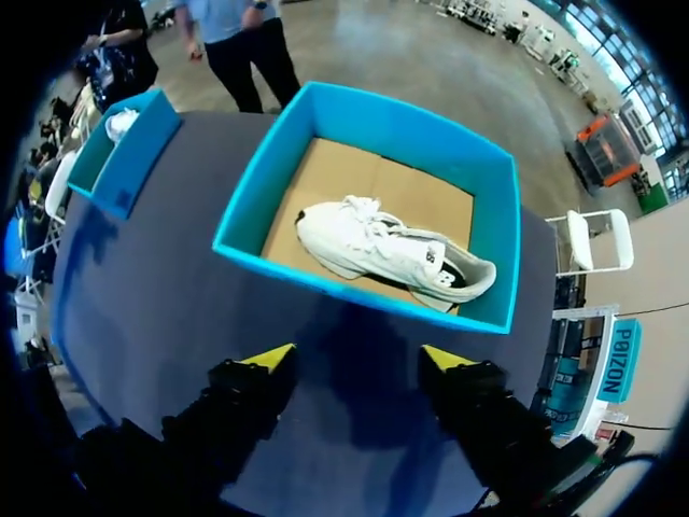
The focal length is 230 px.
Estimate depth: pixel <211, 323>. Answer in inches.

Estimated at 12.6 inches.

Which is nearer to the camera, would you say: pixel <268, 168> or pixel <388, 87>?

Pixel <268, 168> is the nearer one.

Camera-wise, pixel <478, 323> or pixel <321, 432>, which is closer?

Pixel <478, 323>, I think.

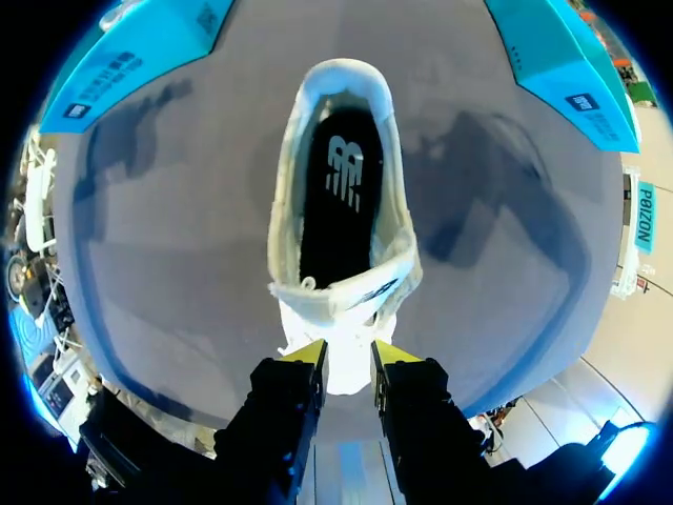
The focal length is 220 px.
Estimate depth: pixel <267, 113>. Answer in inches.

Estimated at 6.8 inches.

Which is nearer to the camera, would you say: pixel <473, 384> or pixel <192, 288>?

Pixel <192, 288> is the nearer one.

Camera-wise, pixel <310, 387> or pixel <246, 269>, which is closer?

Pixel <310, 387>, I think.

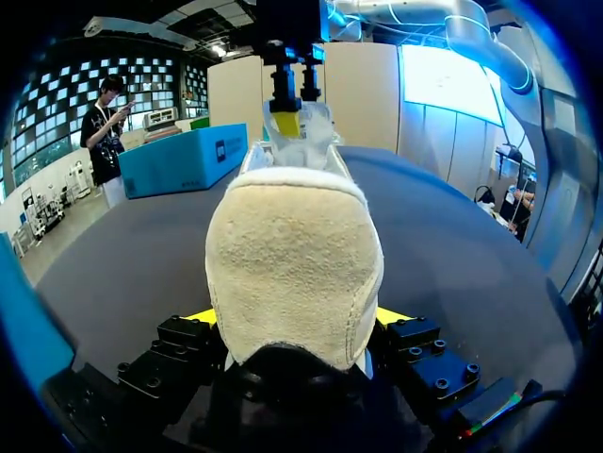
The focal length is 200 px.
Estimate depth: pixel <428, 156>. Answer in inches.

Estimated at 73.7 inches.

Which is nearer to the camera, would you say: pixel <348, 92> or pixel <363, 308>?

Pixel <363, 308> is the nearer one.

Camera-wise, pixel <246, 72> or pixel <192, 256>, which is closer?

Pixel <192, 256>, I think.

